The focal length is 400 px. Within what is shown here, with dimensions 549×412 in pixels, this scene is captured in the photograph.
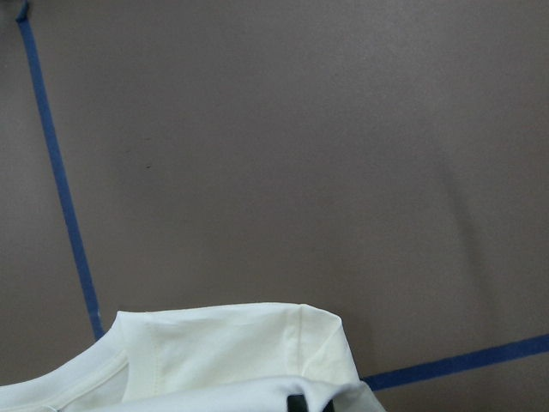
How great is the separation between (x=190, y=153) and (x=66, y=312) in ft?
0.512

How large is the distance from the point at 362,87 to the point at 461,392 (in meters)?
0.203

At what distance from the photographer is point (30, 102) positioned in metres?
0.323

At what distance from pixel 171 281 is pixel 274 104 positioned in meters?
0.147

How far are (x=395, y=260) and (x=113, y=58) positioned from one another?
0.848 ft

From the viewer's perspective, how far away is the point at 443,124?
255 mm

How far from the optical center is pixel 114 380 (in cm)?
28.6

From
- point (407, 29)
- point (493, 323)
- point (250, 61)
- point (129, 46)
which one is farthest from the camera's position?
point (129, 46)

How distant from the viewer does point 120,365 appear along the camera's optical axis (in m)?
0.286

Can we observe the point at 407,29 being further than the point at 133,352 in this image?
No

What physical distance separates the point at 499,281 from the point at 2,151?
1.255 ft

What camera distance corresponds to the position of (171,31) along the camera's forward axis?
30.0 cm

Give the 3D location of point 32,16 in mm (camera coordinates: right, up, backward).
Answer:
(-203, 157, -328)

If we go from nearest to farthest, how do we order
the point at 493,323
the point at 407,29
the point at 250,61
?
the point at 493,323
the point at 407,29
the point at 250,61

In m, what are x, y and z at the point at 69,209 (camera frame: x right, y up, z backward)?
(-0.160, -0.003, -0.309)

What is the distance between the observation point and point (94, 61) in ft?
1.025

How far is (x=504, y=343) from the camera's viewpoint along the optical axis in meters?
0.239

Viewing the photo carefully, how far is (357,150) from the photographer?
0.870ft

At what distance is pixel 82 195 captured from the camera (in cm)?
30.7

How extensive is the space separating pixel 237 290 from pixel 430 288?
0.417 feet

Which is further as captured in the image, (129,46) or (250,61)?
(129,46)

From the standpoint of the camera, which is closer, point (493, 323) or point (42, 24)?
point (493, 323)

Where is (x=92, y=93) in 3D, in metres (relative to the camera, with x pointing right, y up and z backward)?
(-0.144, 0.088, -0.311)
